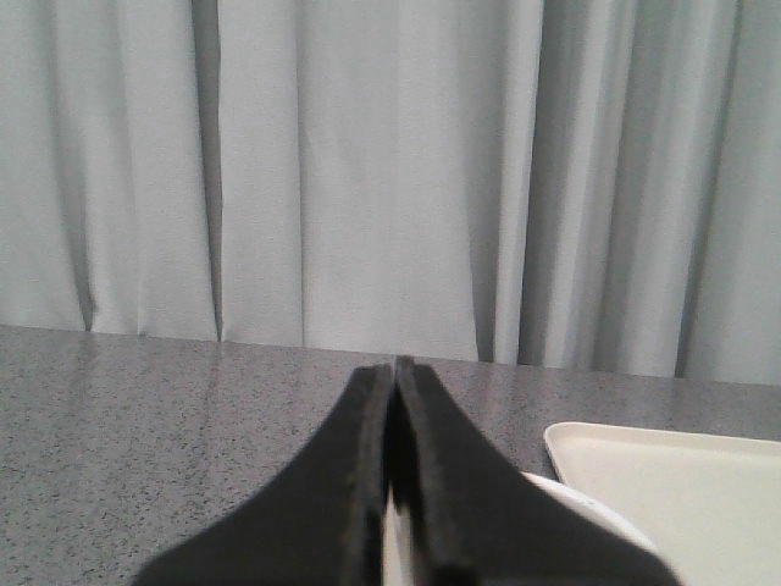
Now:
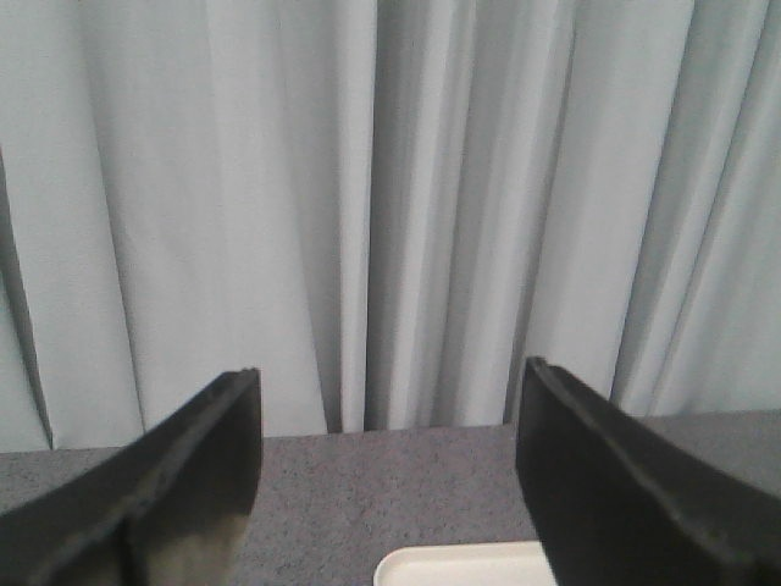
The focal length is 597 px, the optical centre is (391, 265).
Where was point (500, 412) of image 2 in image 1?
[671, 368]
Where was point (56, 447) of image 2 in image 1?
[224, 339]
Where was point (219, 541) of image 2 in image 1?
on the gripper
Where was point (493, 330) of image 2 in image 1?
[663, 264]
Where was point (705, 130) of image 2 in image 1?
out of view
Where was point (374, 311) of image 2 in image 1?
[531, 241]
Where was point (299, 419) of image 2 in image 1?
[450, 339]
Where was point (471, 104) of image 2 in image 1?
[640, 22]
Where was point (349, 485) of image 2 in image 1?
[506, 391]
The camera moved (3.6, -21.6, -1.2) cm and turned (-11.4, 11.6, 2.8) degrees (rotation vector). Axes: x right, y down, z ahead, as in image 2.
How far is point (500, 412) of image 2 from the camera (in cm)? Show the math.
In image 1: (671, 368)
Lens distortion: small
Without the rotation = (671, 368) rotated by (11.4, -11.6, -2.8) degrees = (534, 235)
Parallax in y = 235 - 412 = -177 px
Pixels from centre = 235 - 265 = -30 px
Depth = (focal length · move down - pixels from centre · move ahead) / parallax = (597 · (-21.6) - (-30) · (-1.2)) / (-177) = (-12895.2 - 36) / (-177) = -12931.2 / (-177) = 73.1 cm
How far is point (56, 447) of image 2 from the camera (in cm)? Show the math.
In image 1: (224, 339)
Lens distortion: small
Without the rotation = (224, 339) rotated by (11.4, -11.6, -2.8) degrees = (86, 232)
Parallax in y = 232 - 447 = -215 px
Pixels from centre = 232 - 265 = -33 px
Depth = (focal length · move down - pixels from centre · move ahead) / parallax = (597 · (-21.6) - (-33) · (-1.2)) / (-215) = (-12895.2 - 39.6) / (-215) = -12934.8 / (-215) = 60.2 cm
